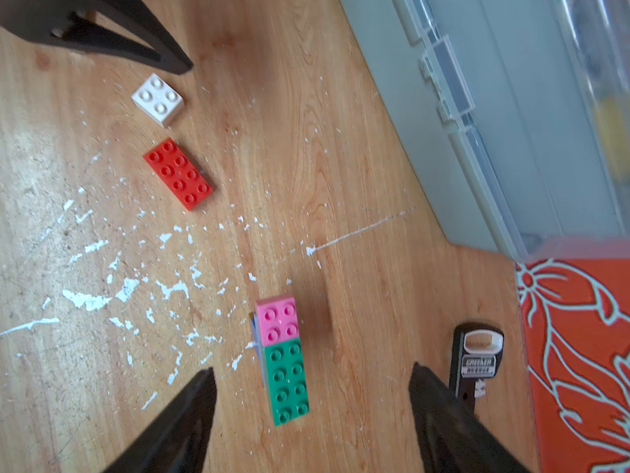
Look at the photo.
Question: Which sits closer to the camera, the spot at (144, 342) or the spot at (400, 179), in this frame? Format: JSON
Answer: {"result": "spot at (144, 342)"}

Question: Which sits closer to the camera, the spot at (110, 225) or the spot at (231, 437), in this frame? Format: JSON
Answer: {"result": "spot at (110, 225)"}

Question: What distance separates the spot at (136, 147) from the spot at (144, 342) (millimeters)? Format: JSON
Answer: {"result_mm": 185}

